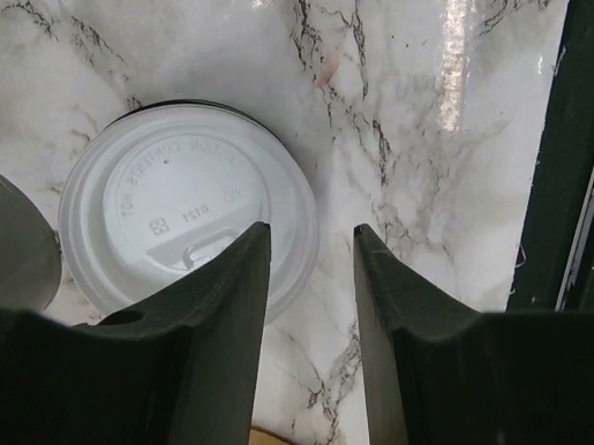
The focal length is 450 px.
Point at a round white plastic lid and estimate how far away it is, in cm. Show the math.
Position in the image: (178, 178)
Endpoints: (61, 204), (315, 216)
Apparent size = √((315 - 61)² + (216 - 204)²) = 254 px
Real size ≈ 9.6 cm
Distance from the camera = focal length · real size / apparent size = 450 · 9.6 / 254 = 17.0 cm
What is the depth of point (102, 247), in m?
0.172
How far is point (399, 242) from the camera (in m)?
0.215
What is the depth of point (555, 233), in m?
0.216
